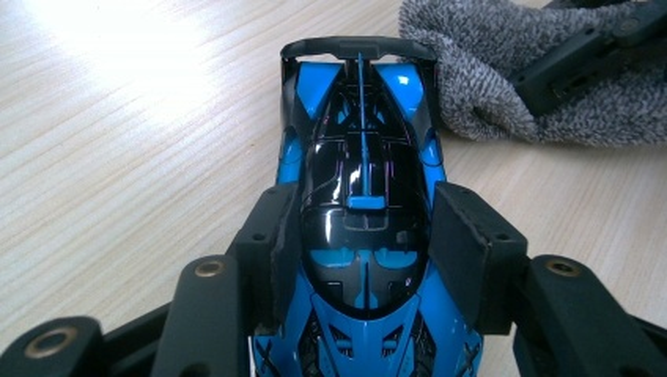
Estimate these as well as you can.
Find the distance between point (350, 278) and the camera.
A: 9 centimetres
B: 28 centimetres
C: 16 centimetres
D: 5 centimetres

A

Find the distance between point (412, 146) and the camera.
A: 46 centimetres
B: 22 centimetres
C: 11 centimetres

C

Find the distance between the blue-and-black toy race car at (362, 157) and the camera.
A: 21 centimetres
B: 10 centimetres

B

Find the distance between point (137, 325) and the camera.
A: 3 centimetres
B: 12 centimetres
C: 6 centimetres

C

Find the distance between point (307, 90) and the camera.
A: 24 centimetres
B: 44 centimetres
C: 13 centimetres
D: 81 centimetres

C

